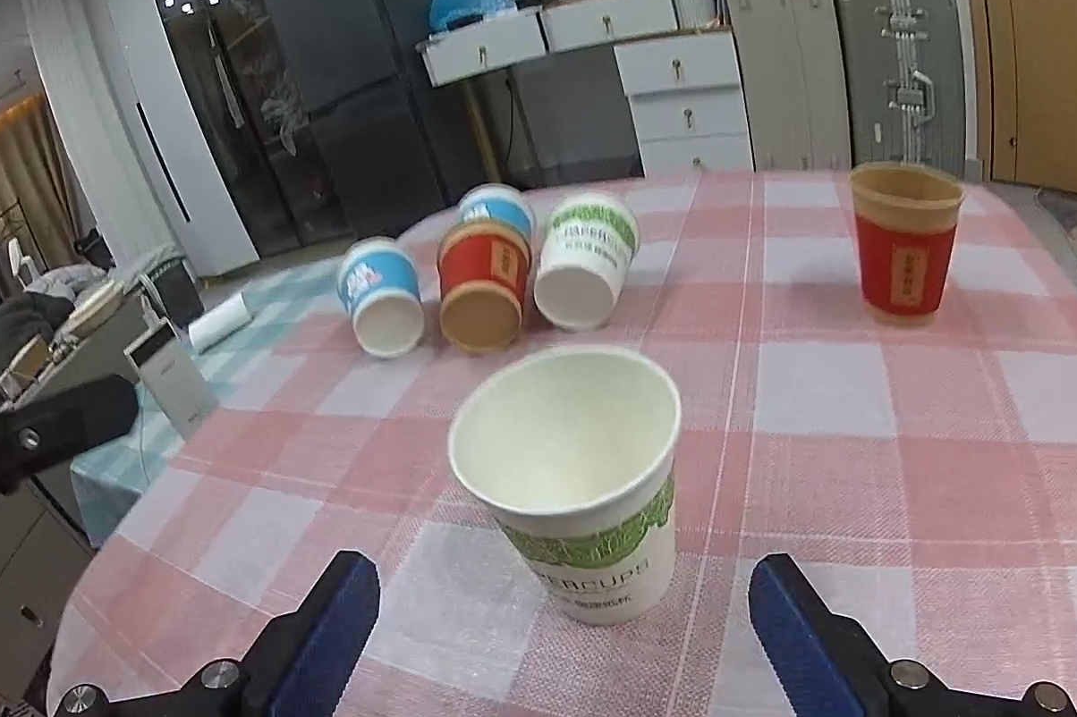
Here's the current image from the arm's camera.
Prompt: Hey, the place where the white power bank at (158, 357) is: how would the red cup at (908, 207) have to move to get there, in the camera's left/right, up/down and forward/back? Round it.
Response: 67 cm to the left, 4 cm down, 30 cm forward.

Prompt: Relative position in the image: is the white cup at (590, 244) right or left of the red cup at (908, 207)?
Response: Left.

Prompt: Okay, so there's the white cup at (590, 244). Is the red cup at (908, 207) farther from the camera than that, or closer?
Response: Closer.

